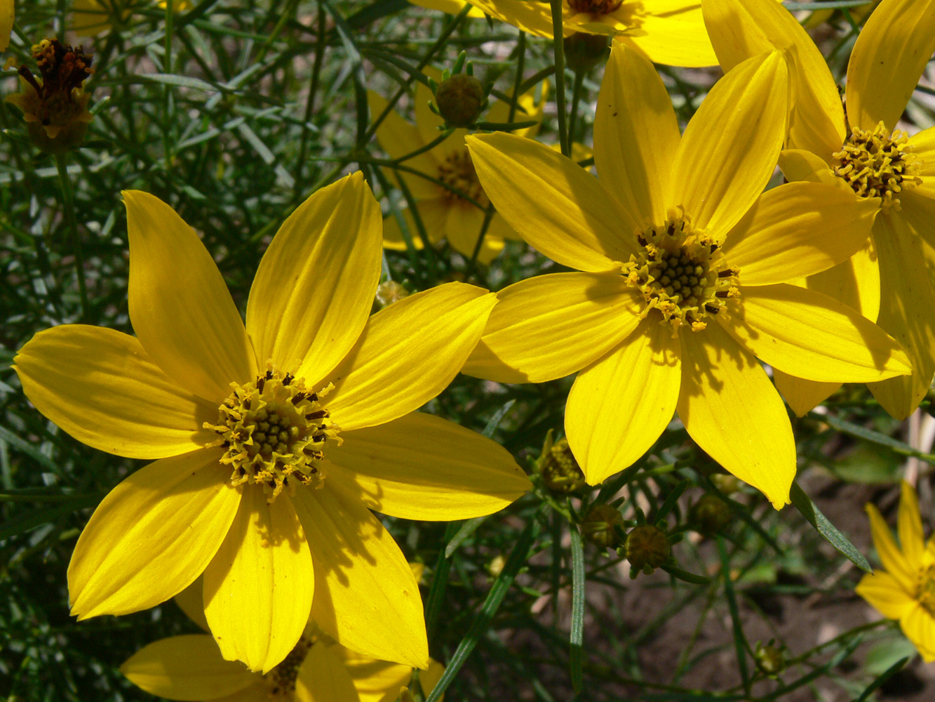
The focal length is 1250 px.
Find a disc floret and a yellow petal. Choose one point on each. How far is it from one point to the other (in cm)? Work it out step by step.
Disc floret: pixel (275, 434), depth ≈ 12.9 cm
Yellow petal: pixel (183, 302), depth ≈ 12.3 cm
Offset in the image plane ≈ 1.6 cm
Depth offset = 12.9 − 12.3 = 0.6 cm
Straight-line distance = √(offset in the image plane² + depth offset²) = √(1.6² + 0.6²) = 1.7 cm
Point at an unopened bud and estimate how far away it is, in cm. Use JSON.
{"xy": [560, 468], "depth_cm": 14.2}
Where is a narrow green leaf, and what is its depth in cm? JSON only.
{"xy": [576, 608], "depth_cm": 13.2}
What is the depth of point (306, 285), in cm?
12.7
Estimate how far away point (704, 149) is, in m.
0.131
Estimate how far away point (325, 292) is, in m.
0.127
